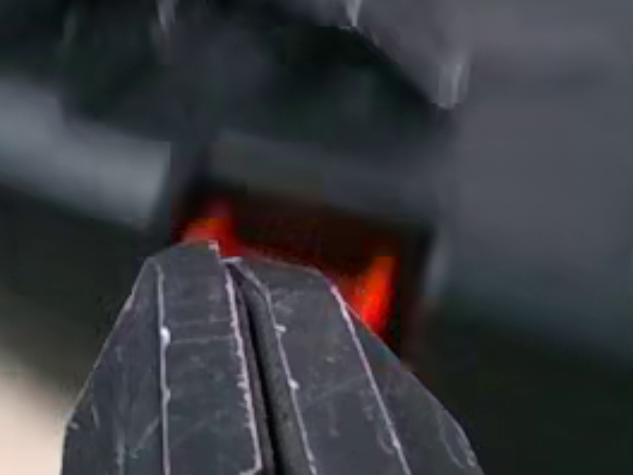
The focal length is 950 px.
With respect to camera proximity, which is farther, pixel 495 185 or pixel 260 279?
pixel 495 185

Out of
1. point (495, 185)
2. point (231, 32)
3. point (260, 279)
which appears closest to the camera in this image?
point (260, 279)

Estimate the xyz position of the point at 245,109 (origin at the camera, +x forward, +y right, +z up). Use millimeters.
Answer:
(145, -11, 20)

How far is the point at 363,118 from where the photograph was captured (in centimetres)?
14.4

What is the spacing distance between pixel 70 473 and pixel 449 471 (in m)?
0.026

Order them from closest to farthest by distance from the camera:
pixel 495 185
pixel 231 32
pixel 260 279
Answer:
1. pixel 260 279
2. pixel 495 185
3. pixel 231 32

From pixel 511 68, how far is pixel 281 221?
45 millimetres

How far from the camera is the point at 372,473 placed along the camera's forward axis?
64 mm

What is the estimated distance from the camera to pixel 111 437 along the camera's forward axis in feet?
0.219

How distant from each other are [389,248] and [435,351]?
0.023m

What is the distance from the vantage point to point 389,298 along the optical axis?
0.130 m

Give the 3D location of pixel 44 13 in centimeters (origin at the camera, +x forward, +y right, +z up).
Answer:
(17.1, -5.1, 4.2)

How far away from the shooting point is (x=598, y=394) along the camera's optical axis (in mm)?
109

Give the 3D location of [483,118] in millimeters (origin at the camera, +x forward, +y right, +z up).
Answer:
(143, 24, 17)

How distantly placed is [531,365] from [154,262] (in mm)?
45

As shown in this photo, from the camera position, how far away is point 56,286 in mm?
152

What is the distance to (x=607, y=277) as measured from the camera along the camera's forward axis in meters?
0.109

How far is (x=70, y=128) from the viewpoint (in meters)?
0.143

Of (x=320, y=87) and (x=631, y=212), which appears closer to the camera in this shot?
(x=631, y=212)

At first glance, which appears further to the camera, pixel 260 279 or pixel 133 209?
pixel 133 209

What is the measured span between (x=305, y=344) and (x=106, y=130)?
0.251 feet

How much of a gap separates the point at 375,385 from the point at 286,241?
0.219ft

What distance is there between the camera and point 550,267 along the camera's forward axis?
11.0 centimetres
